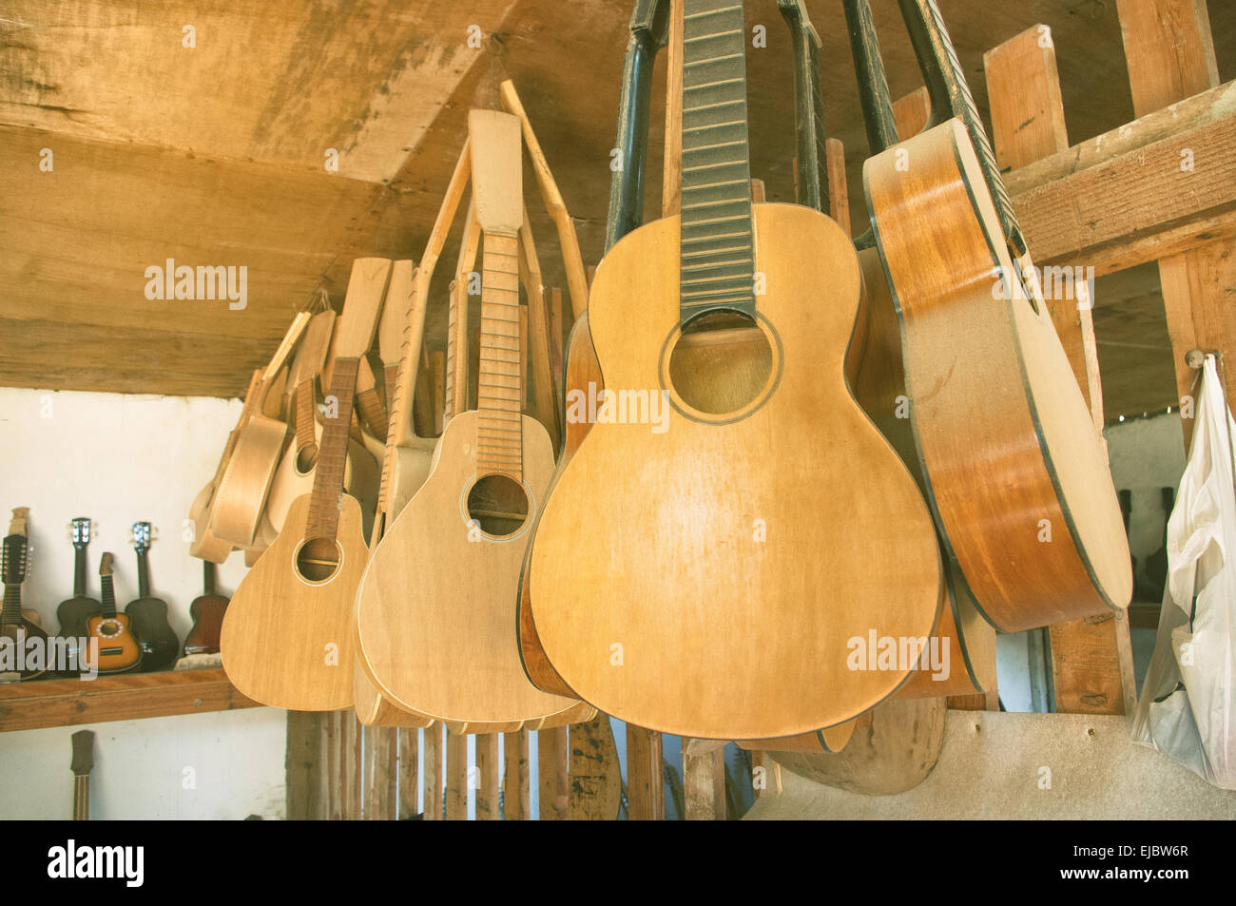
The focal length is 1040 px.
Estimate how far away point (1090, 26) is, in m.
1.73
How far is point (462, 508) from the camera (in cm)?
157.3
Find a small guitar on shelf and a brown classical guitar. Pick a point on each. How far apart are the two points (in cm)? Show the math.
Small guitar on shelf: at (79, 598), depth ~ 416.9 cm
Brown classical guitar: at (471, 506), depth ~ 161.6 cm
Gap across the image ~ 200.2 cm
Depth gap = 416.9 - 161.6 = 255.3 cm
Distance = sqrt(gap across the image**2 + depth gap**2) = sqrt(200.2**2 + 255.3**2) = 324.4 cm
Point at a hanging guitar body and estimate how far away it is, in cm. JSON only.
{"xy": [730, 509], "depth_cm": 107.7}
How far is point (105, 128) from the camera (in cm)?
202.4
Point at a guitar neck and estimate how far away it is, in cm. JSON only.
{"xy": [501, 358], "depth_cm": 163.4}
